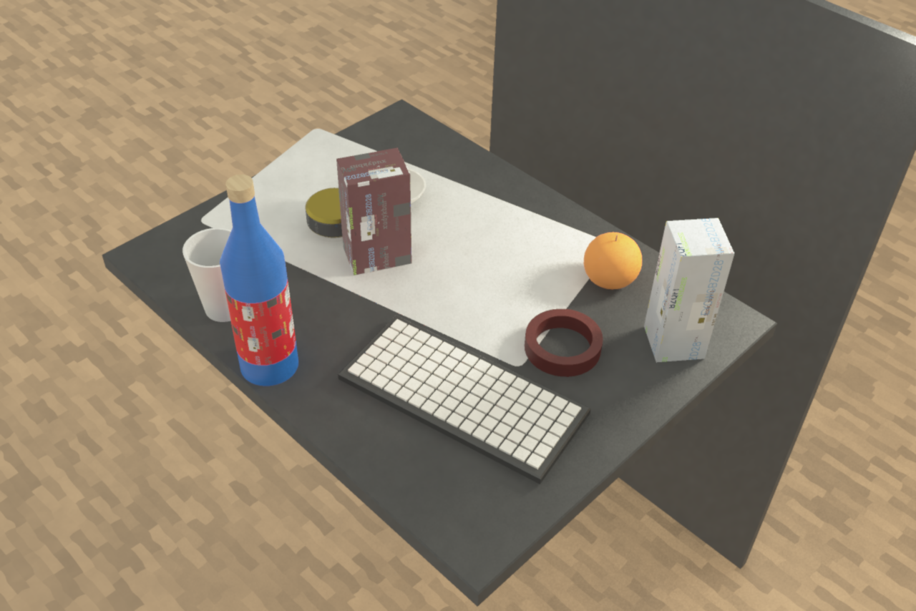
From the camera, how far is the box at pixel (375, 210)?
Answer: 1.39 m
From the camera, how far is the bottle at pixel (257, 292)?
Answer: 1.19 m
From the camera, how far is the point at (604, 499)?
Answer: 2.31 m
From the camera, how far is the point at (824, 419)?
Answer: 2.49 m
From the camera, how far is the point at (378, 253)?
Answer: 1.45 m
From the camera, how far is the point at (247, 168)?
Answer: 3.17 m
